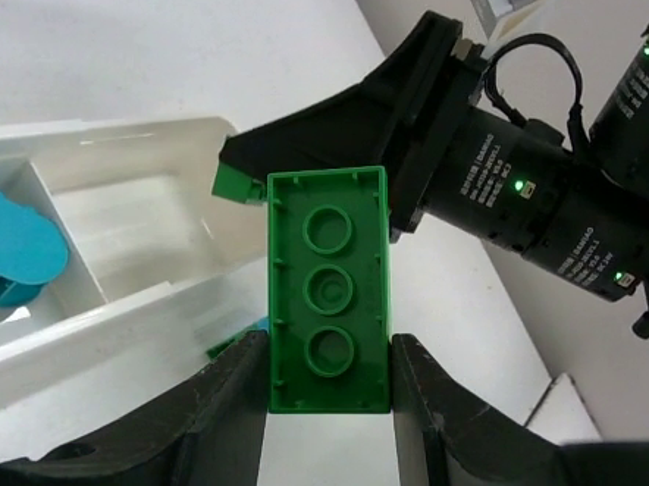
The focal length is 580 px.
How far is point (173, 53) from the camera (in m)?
0.447
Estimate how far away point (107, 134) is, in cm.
30.4
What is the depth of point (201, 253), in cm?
38.9
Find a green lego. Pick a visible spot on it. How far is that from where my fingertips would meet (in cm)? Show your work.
Where the fingertips would meet: pixel (338, 345), depth ≈ 14.9 cm
Green lego: pixel (331, 319), depth ≈ 14.8 cm
Forward = object depth − fingertip depth = 14.8 − 14.9 = -0.1 cm
Right of the fingertips ≈ -0.2 cm
Down from the fingertips ≈ -0.7 cm
Straight-line distance = √(forward² + right² + down²) = √((-0.1)² + (-0.2)² + (-0.7)²) = 0.7 cm
